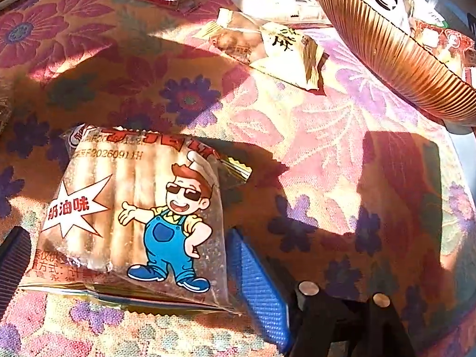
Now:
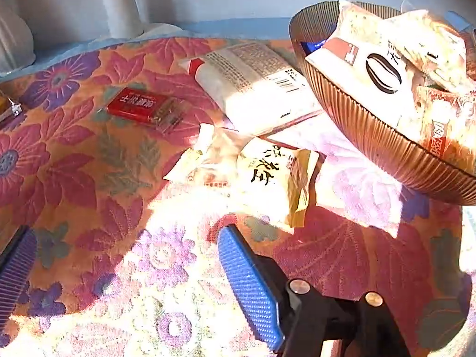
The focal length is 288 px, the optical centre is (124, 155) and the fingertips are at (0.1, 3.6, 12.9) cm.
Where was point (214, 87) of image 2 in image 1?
out of view
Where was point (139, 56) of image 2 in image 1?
out of view
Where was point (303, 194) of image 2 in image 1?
[313, 70]
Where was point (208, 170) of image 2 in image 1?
[231, 36]
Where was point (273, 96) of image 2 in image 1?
[285, 1]
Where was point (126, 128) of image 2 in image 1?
[146, 7]
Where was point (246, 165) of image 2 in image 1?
[267, 33]
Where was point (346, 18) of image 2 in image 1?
out of view
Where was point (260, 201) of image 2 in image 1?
[279, 67]
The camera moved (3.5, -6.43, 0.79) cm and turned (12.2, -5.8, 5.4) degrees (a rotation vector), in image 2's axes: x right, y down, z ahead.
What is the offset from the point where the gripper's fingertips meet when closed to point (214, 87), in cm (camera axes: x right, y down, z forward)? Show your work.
In image 1: out of view, so can't triangulate
Estimated depth ≈ 24.9 cm
Right of the camera ≈ 8.2 cm
Down from the camera ≈ -6.2 cm
From the fingertips = (right, down, depth) − fingertips = (8.2, -6.2, 24.9) − (0.1, 3.6, 12.9) = (8.1, -9.8, 12.0) cm
If I closed now, would that point be between the fingertips? no
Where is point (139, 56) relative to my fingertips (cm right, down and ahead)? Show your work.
In image 1: out of view, so can't triangulate
Estimated depth ≈ 32.6 cm
Right of the camera ≈ 1.7 cm
Down from the camera ≈ -11.7 cm
From the fingertips = (right, down, depth) − fingertips = (1.7, -11.7, 32.6) − (0.1, 3.6, 12.9) = (1.6, -15.3, 19.7) cm
If I closed now, would that point be between the fingertips? no
